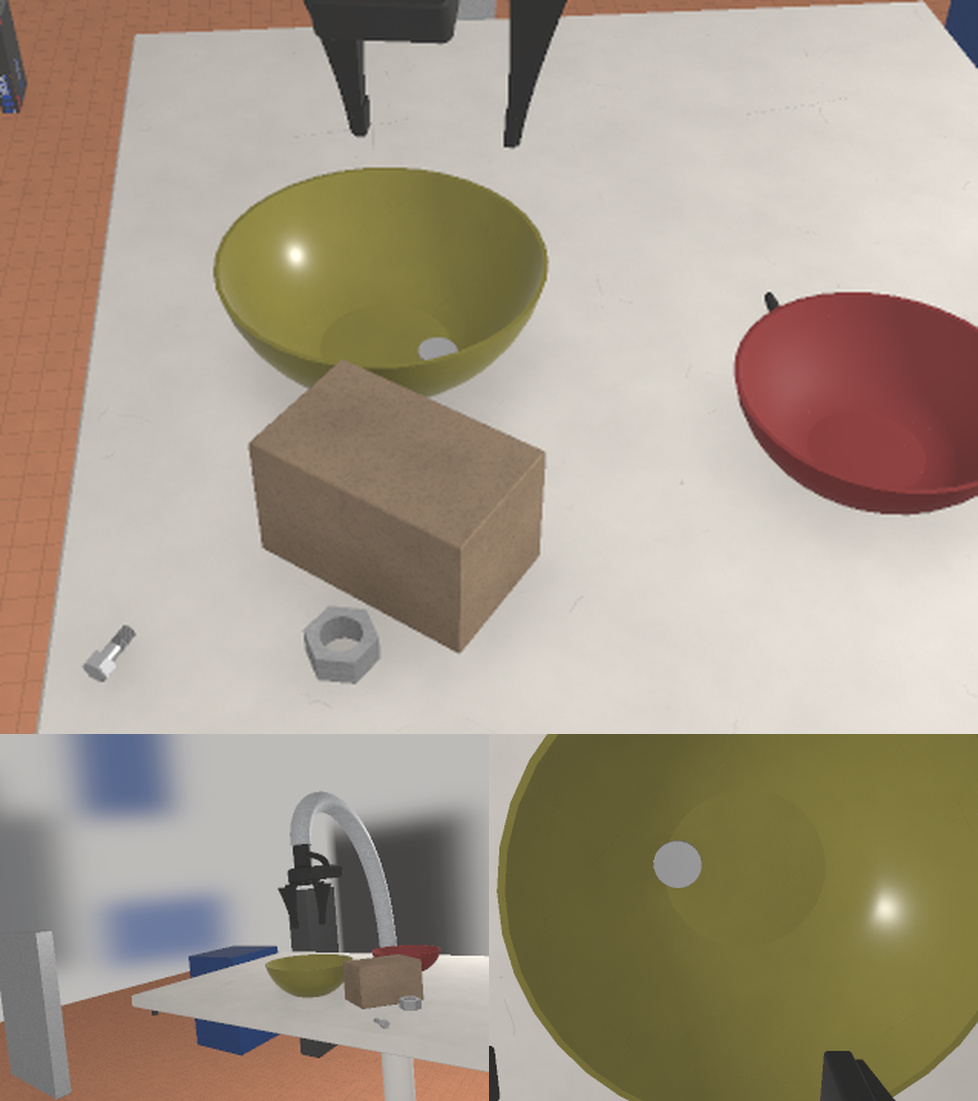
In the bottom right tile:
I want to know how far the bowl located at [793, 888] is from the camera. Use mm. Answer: 255
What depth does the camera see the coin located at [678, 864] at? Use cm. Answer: 24.4
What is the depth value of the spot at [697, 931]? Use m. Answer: 0.259
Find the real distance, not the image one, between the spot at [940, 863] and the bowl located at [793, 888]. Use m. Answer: 0.067
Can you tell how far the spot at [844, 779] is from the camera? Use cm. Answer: 22.9
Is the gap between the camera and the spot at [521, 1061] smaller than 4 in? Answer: Nope.
